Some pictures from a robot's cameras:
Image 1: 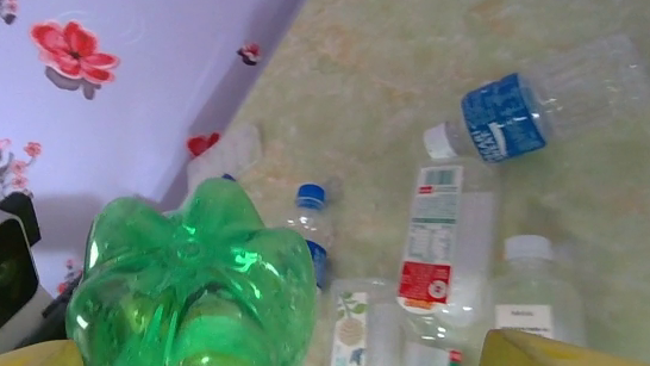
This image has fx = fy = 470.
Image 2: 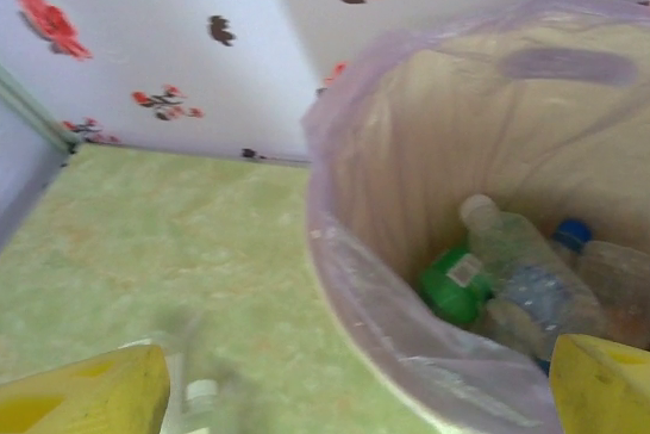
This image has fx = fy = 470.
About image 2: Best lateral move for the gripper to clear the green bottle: left.
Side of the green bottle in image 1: left.
